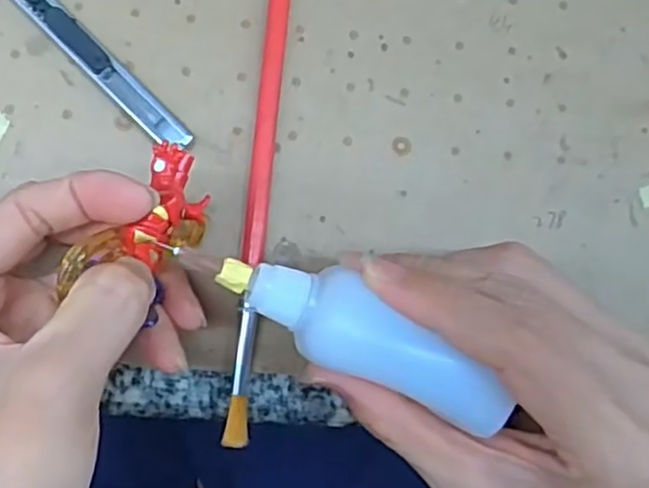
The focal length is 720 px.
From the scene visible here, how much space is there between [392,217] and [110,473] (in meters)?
0.26

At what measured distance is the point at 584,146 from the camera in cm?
27.7

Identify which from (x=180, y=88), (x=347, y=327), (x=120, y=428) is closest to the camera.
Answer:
(x=347, y=327)

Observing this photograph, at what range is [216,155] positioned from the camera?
0.25 meters

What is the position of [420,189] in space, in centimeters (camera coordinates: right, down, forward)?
(3.4, -2.0, 26.4)

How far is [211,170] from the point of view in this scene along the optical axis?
250mm

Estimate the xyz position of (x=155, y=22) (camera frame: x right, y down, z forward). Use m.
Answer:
(-0.061, -0.080, 0.249)

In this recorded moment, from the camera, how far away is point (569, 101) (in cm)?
27.8

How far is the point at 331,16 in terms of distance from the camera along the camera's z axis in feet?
0.86

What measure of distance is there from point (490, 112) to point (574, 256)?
0.199 feet

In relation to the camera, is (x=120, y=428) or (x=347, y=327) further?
(x=120, y=428)

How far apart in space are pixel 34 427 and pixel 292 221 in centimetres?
11.7

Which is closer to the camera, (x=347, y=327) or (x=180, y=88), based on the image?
(x=347, y=327)

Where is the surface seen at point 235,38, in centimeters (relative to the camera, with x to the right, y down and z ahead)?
(-3.3, -7.4, 25.5)

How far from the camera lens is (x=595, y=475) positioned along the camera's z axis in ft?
0.64

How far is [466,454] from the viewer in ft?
0.72

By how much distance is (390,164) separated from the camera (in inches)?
10.34

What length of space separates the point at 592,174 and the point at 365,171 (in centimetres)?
8.5

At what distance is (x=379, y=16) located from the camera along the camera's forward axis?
266 millimetres

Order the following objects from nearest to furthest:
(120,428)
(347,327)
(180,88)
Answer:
(347,327)
(180,88)
(120,428)

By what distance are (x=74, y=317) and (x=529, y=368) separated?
115 millimetres

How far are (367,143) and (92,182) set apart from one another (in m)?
0.10
